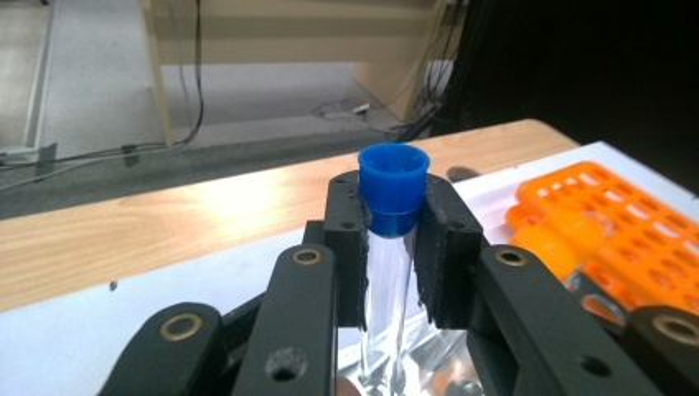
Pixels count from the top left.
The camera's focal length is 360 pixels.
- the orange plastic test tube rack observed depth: 25.5 centimeters
